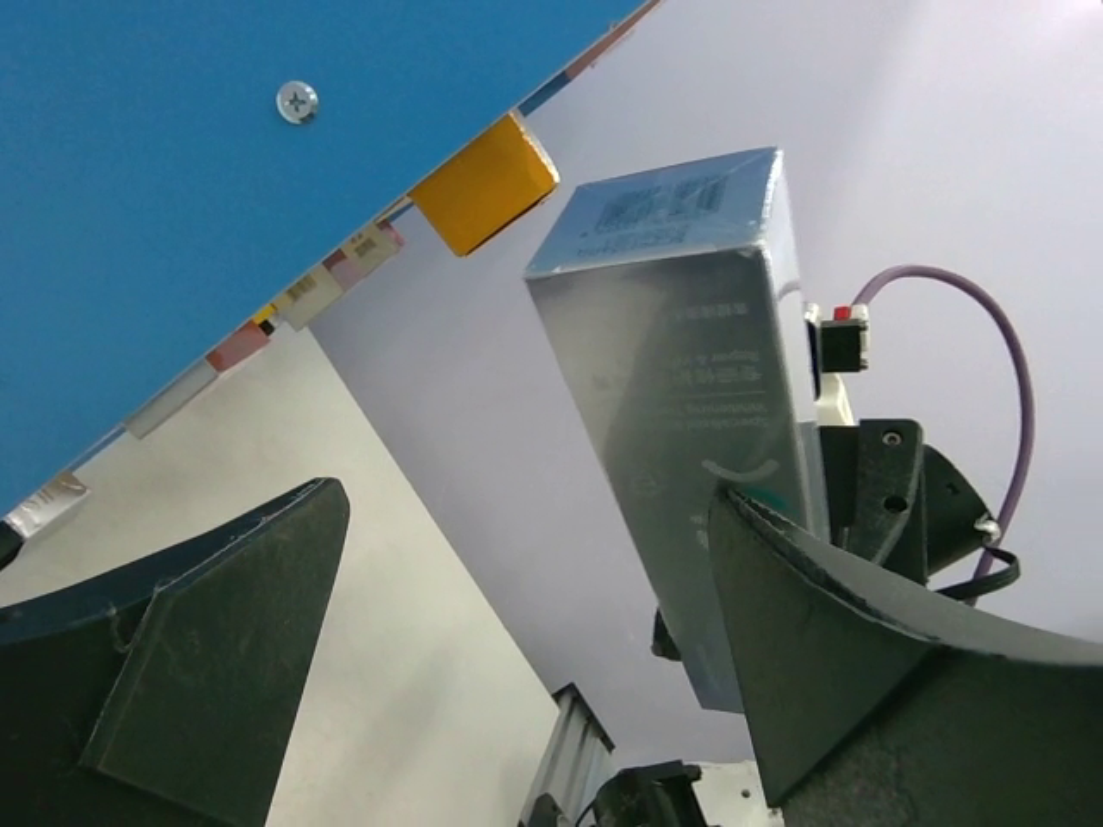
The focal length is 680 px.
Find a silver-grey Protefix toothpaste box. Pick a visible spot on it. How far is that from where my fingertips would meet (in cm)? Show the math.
Where the fingertips would meet: at (525, 499), depth ≈ 14.9 cm
Silver-grey Protefix toothpaste box: at (660, 279), depth ≈ 11.2 cm
Ahead = object depth − fingertip depth = 11.2 − 14.9 = -3.7 cm
Right of the fingertips ≈ 2.4 cm
Down from the fingertips ≈ -4.0 cm
Total distance = √(ahead² + right² + down²) = √((-3.7)² + 2.4² + (-4.0)²) = 6.0 cm
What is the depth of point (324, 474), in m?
0.632
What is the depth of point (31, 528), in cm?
29.0
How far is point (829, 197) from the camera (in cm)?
74.4
